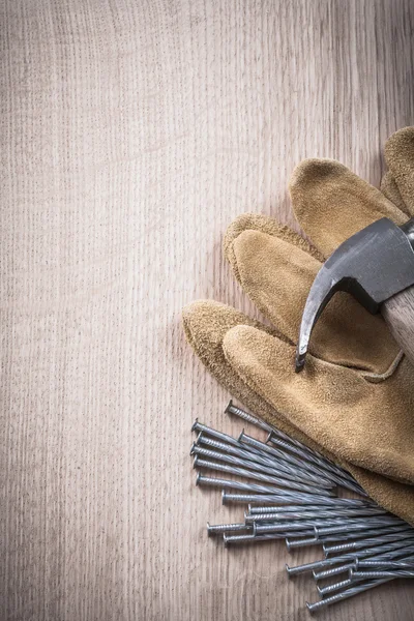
the glove finger @ x=289, y=293 depth value:
15 inches
the steel nail @ x=263, y=491 distance to camera:
15 inches
camera depth of the surface at x=135, y=182:
16 inches
the surface at x=107, y=255 depth (from camera):
16 inches
the surface at x=164, y=266 distance to camera:
16 inches
the surface at x=330, y=132 observed depth:
16 inches
the glove finger @ x=289, y=293 ↔ the steel nail @ x=263, y=491 distance:
3 inches
